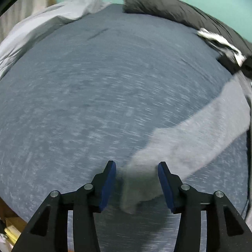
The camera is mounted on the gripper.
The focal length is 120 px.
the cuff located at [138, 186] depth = 0.150 m
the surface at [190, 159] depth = 0.169 m
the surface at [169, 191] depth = 0.079 m
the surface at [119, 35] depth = 0.335 m
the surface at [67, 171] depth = 0.155 m
